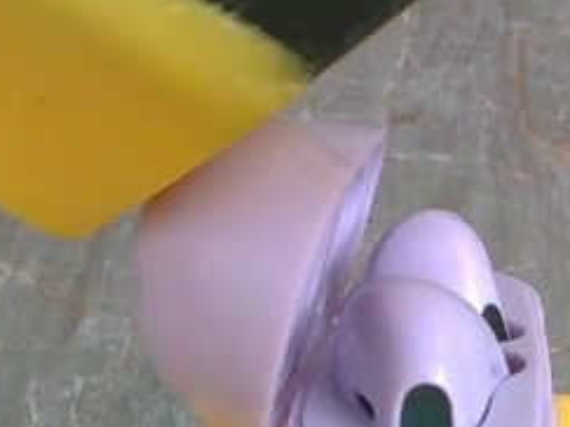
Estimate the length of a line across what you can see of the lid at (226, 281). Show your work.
Physical span ≈ 2.4 cm
Endpoints: (179, 391), (297, 117)
Span in the image = √((297 - 179)² + (391 - 117)²) = 298 px
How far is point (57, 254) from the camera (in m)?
0.314
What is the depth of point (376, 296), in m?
0.068
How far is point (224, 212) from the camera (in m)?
0.068
